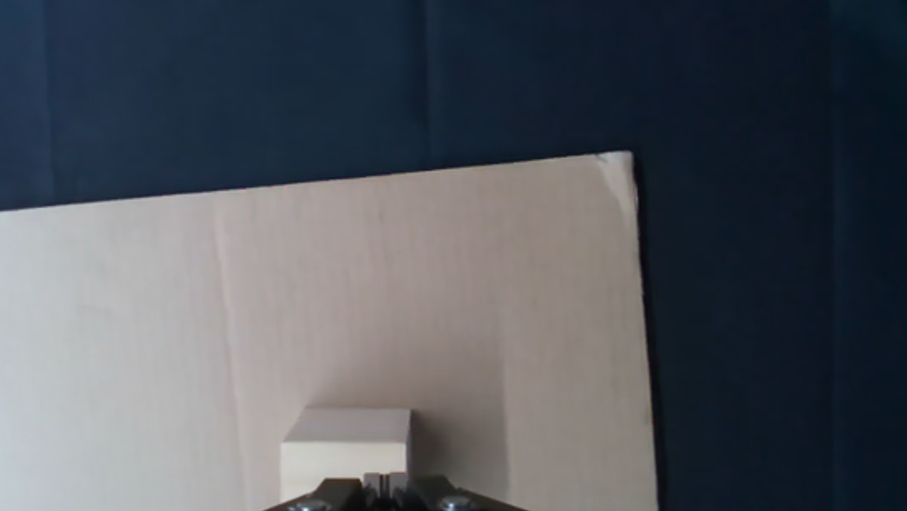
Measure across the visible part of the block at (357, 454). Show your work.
Real size ~ 6.0 cm
Opposite edges: (281, 454), (409, 454)
Size in the image = 409 - 281 = 128 px
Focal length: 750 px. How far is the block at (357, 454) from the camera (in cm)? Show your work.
Distance = focal length * real size / size in the image = 750 * 6.0 / 128 = 35.2 cm
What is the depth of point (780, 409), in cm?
40.8
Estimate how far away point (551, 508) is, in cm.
41.5
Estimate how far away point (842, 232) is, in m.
0.40
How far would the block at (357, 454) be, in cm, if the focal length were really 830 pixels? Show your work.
Distance = focal length * real size / size in the image = 830 * 6.0 / 128 = 38.9 cm
